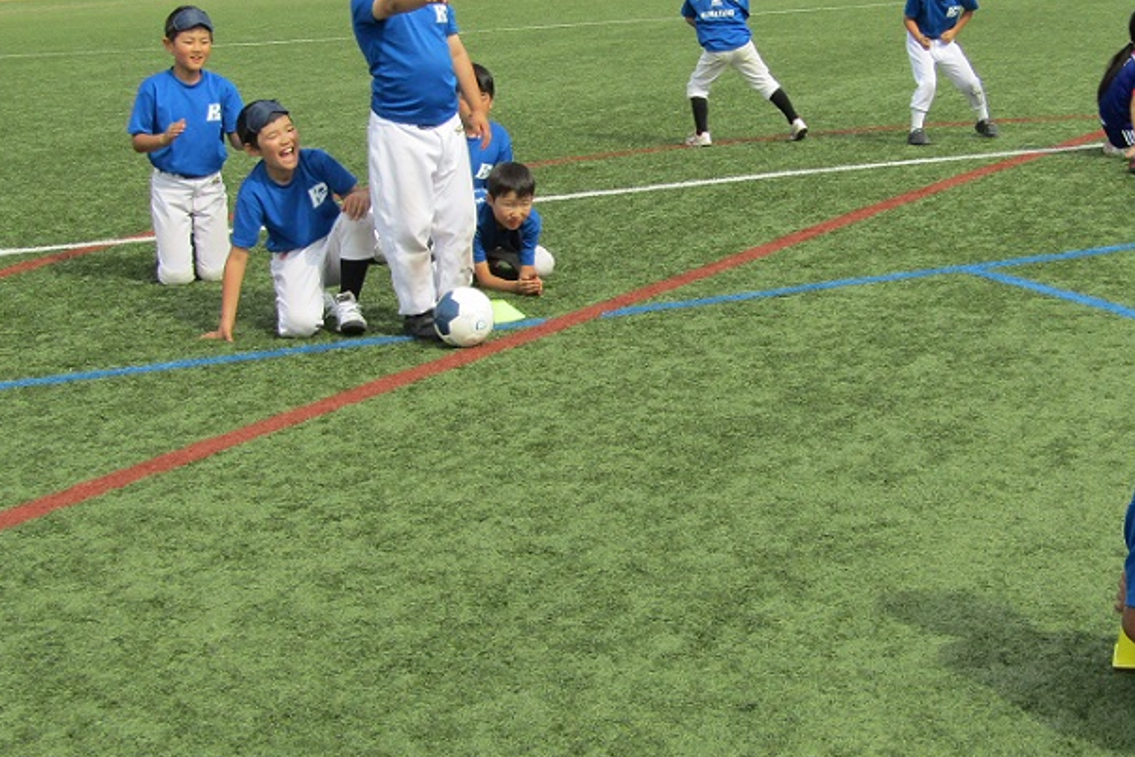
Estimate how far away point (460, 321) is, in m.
7.50
